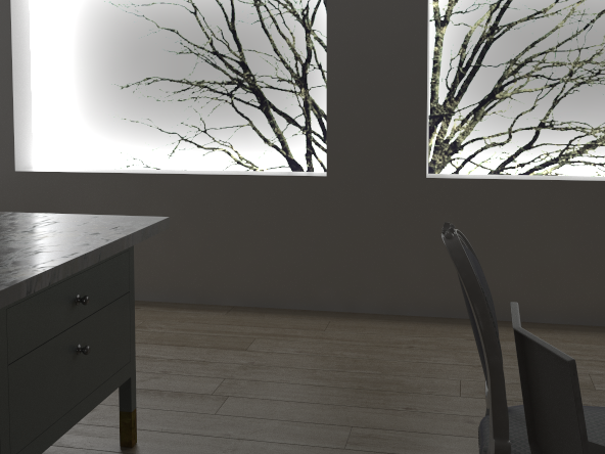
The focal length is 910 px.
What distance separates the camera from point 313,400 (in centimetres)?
337

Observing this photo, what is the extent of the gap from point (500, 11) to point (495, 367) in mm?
3220

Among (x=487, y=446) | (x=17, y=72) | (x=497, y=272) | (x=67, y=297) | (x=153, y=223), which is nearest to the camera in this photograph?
(x=487, y=446)

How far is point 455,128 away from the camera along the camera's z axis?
4.86m

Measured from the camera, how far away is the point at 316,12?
4.89 m

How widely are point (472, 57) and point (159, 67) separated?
1728mm

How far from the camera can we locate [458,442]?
3.01 m

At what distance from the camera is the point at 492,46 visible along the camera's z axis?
15.7 feet

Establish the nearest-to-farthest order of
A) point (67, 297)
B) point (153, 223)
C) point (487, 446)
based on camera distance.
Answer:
point (487, 446) < point (67, 297) < point (153, 223)

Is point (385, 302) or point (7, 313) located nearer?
point (7, 313)

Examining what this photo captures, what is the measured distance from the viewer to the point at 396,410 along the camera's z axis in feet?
10.8

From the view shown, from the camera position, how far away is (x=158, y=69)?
5.09m

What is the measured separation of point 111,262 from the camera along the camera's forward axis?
2.66 metres

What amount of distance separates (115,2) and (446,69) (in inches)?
74.8

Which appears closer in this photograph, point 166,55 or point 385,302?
point 385,302

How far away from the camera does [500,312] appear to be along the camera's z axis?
4.56 meters

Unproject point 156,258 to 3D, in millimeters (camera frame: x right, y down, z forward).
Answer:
(-780, 168, 4830)

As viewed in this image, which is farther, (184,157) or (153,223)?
(184,157)

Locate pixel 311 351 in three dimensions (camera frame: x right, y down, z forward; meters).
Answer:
(0.03, 0.53, 3.98)

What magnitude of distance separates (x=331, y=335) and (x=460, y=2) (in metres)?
1.89

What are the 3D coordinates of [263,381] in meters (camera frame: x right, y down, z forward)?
(-0.16, 0.60, 3.56)

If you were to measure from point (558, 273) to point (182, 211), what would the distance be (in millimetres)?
1895

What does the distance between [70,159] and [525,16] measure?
2.67 m
